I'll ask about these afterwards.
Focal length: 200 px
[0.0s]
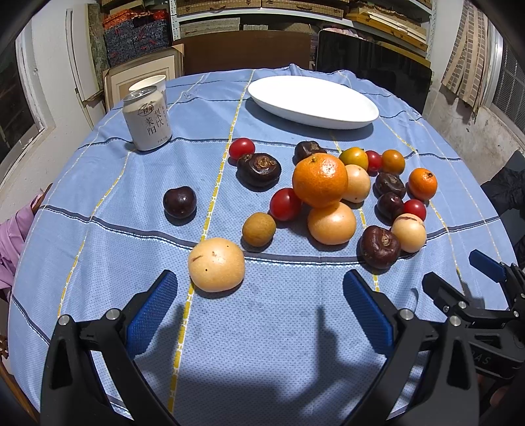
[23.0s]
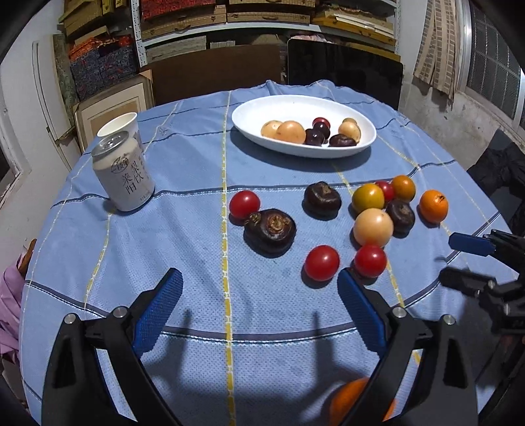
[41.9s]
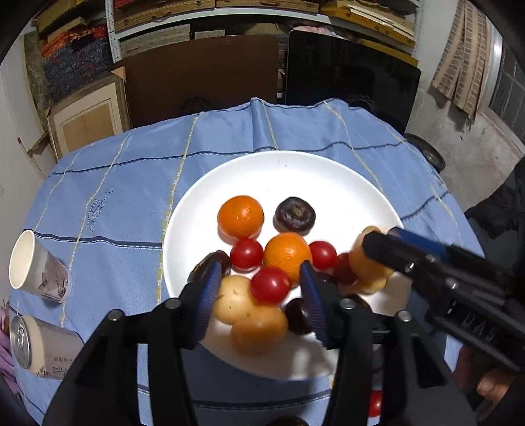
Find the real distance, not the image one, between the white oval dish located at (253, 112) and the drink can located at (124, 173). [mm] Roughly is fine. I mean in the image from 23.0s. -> 273 mm
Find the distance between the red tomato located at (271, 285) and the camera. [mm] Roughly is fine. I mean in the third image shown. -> 135 mm
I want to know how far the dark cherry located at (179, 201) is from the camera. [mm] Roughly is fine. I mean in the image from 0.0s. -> 174 mm
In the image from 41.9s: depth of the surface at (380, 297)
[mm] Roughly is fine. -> 168 mm
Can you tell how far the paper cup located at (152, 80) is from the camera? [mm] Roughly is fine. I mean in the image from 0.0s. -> 271 mm
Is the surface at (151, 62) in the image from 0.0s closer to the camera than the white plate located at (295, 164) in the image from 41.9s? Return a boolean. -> false
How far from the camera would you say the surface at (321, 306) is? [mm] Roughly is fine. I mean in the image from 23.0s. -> 150 mm
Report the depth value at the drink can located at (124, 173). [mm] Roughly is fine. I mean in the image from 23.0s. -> 187 mm
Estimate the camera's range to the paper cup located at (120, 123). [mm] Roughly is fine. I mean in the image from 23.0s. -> 243 mm
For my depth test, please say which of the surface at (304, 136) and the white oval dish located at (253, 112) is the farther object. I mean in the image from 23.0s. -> the white oval dish located at (253, 112)
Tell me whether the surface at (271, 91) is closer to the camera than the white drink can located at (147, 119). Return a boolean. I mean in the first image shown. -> false
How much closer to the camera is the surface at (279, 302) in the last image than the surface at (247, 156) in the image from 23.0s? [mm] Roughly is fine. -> 149 mm
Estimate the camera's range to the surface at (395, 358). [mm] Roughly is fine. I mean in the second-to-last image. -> 41 mm
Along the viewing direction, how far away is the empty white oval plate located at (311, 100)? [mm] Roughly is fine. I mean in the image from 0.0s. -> 371 mm
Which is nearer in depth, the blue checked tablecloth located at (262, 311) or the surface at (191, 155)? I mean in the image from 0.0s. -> the blue checked tablecloth located at (262, 311)
